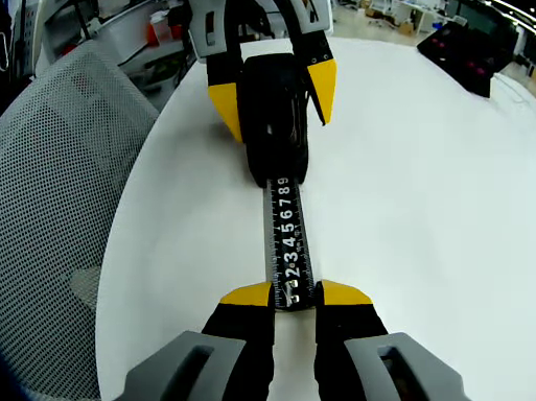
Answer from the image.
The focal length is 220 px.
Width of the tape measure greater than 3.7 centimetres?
no
